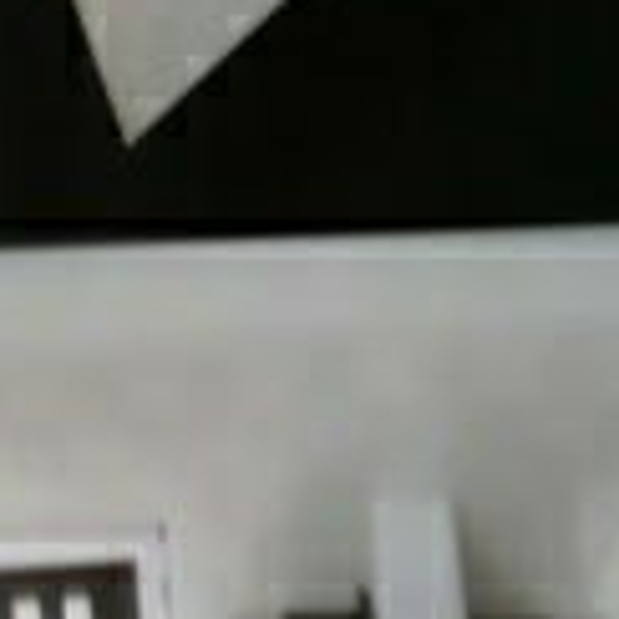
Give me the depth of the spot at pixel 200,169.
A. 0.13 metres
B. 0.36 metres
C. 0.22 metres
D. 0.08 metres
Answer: A. 0.13 metres
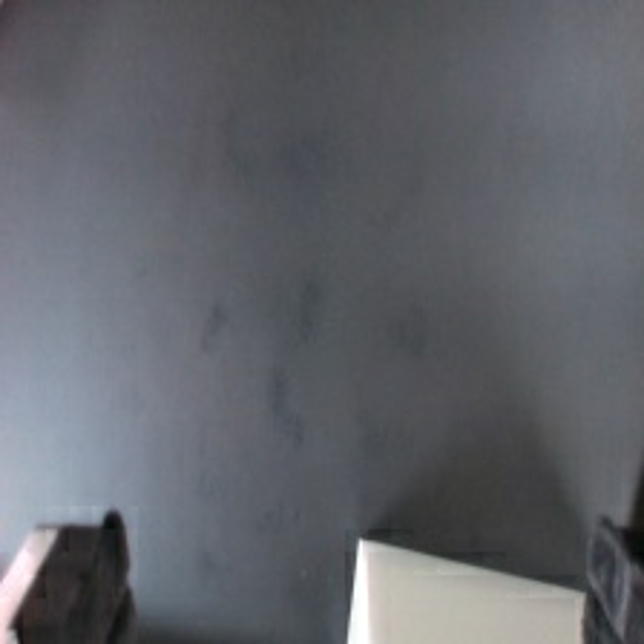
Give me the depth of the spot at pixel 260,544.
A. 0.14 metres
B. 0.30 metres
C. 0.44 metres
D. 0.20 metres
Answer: D. 0.20 metres
